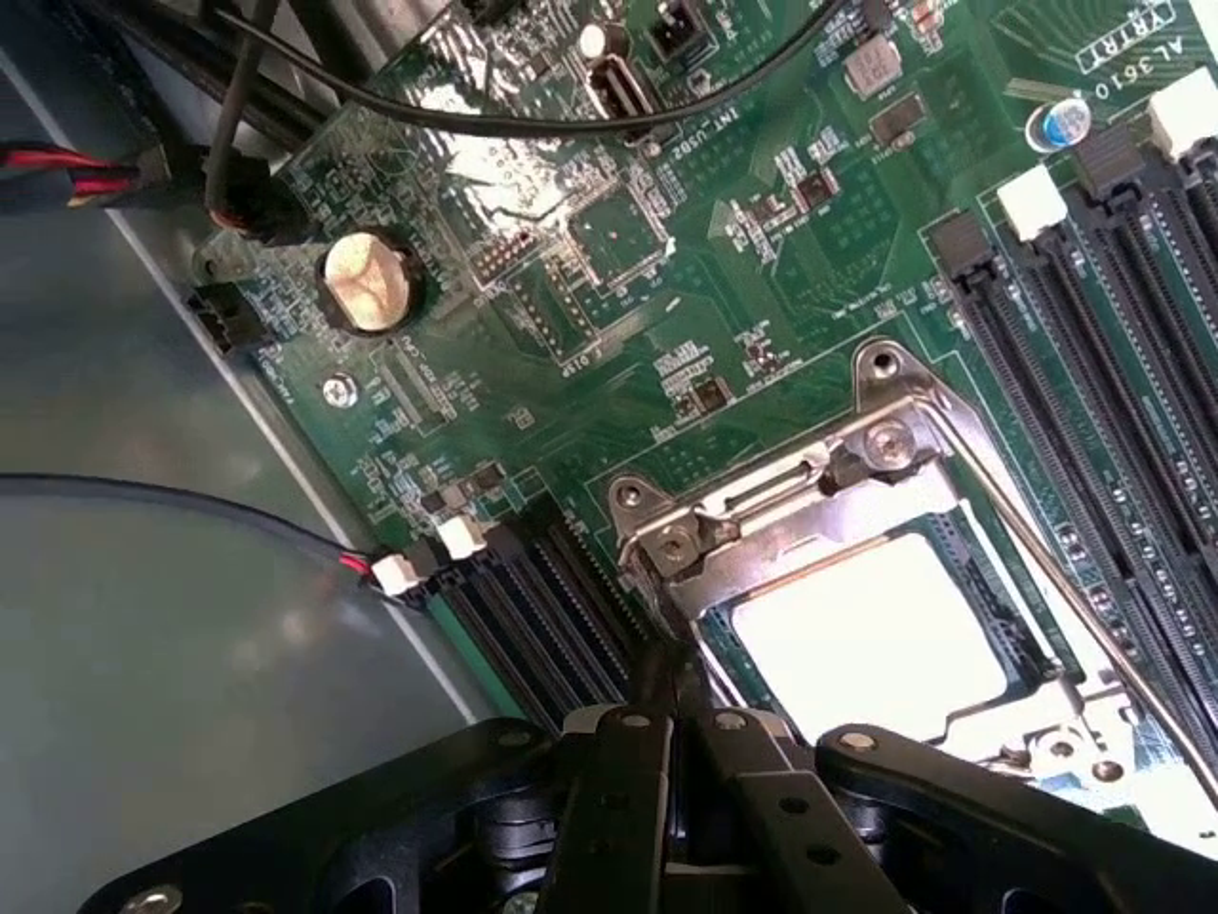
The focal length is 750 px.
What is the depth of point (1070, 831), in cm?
8.1
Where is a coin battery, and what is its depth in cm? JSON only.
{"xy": [366, 273], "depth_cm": 15.4}
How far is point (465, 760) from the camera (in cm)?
10.0
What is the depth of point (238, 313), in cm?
16.9
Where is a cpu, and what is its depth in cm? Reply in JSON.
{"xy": [866, 638], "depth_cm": 14.7}
